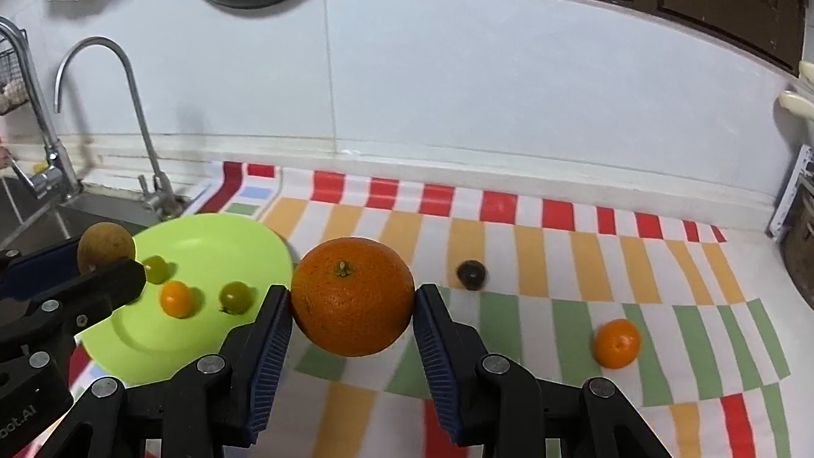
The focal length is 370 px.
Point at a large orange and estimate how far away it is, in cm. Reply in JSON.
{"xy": [351, 290], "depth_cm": 10.8}
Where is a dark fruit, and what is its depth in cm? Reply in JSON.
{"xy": [472, 273], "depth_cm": 31.0}
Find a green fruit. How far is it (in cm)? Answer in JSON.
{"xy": [234, 295], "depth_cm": 29.1}
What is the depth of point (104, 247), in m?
0.132
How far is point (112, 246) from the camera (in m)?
0.135
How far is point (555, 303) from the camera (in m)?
0.293
